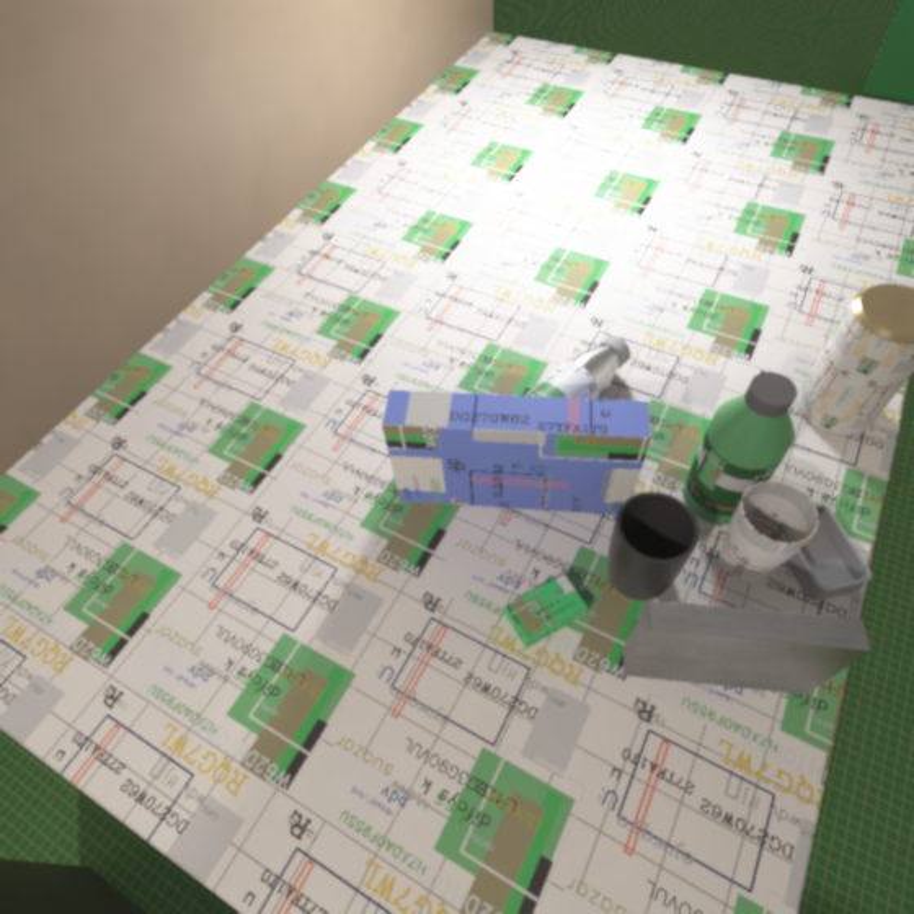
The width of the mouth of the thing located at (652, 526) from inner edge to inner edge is 5.1cm.
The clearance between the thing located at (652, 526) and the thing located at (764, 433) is 4.6cm.
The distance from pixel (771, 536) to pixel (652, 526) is 9.2cm.
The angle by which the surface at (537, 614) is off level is 0°.
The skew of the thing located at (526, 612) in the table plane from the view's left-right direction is 28°.
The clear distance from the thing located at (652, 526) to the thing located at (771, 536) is 3.0cm.
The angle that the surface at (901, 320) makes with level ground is 0°.
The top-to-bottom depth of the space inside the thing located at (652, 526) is 7.2cm.
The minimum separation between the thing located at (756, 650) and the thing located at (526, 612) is 3.7cm.
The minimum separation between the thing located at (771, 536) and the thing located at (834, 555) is 1.1cm.
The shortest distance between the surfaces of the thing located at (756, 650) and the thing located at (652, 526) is 3.7cm.
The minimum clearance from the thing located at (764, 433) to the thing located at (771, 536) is 0.9cm.
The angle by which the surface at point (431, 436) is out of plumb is 1°.
